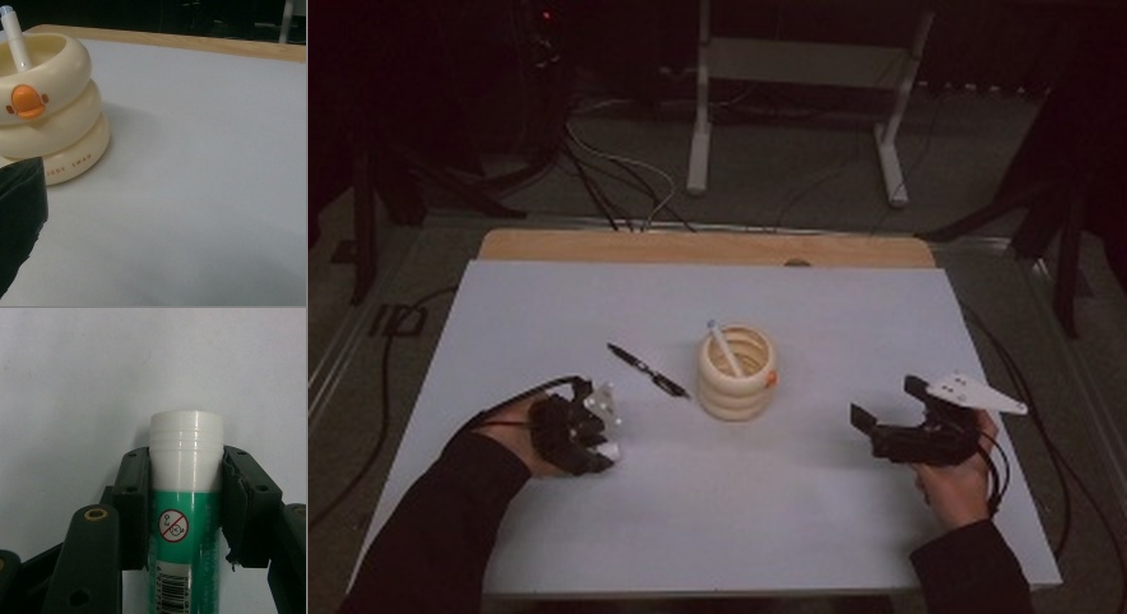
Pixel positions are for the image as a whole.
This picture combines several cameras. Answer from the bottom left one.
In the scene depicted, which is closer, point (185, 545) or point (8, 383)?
point (185, 545)

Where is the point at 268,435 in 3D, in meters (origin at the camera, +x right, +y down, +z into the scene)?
(0.047, -0.011, 0.111)

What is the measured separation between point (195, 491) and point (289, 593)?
34mm

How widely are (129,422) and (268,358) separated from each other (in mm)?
63

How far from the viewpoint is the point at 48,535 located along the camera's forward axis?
4.38 inches

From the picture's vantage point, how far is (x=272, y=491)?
6.8 cm

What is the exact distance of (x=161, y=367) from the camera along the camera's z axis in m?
0.113

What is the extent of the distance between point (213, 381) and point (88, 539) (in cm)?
8.1

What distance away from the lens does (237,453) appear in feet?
0.290

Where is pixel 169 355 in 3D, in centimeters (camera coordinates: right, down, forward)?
(0.7, -4.3, 11.4)

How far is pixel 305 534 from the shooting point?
0.196ft

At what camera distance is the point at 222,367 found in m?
0.113

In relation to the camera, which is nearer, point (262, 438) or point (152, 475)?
point (152, 475)

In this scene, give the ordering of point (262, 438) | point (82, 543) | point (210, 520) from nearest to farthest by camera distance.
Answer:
point (82, 543)
point (210, 520)
point (262, 438)

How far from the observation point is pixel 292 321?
0.113 m

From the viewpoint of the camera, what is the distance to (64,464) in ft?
0.369

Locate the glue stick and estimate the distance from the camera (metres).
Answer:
(185, 499), 0.081 metres

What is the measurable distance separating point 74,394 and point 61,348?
2.0 cm
